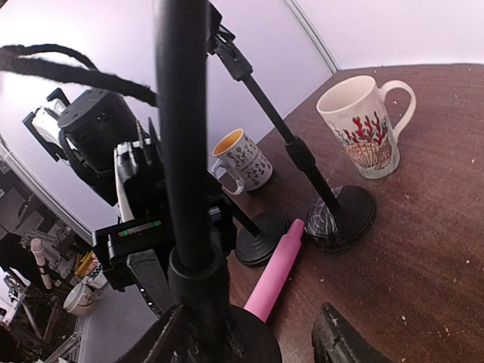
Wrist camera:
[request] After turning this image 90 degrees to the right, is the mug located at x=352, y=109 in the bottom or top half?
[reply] bottom
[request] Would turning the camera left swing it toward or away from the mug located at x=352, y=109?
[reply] away from
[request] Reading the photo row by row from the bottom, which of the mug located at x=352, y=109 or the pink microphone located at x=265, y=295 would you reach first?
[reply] the pink microphone
